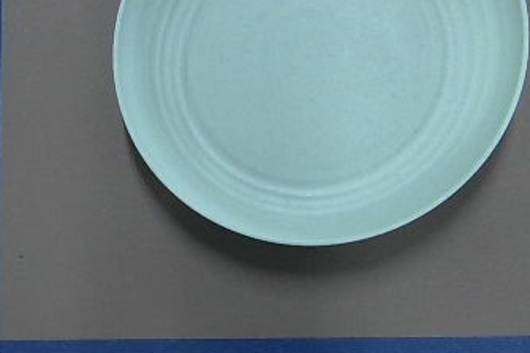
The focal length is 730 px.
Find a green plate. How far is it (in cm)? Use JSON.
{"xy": [323, 46], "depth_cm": 43.7}
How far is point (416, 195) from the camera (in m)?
0.403
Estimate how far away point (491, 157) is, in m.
0.417
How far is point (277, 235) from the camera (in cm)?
41.2
